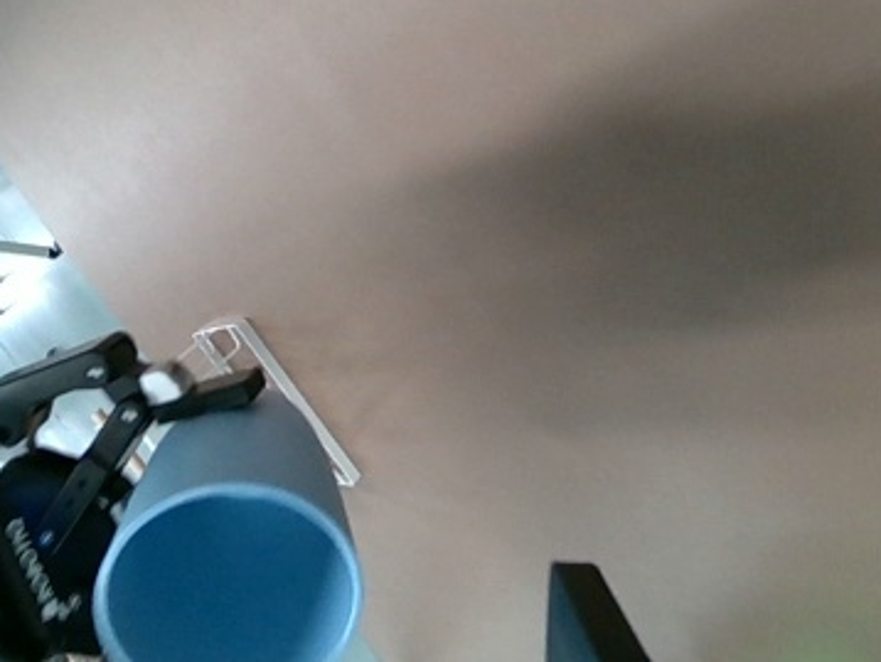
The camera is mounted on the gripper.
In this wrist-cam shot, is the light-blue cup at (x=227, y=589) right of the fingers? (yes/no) no
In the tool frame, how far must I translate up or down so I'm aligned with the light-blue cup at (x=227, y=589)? down by 8.6cm
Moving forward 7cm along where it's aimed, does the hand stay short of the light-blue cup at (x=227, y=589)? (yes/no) yes
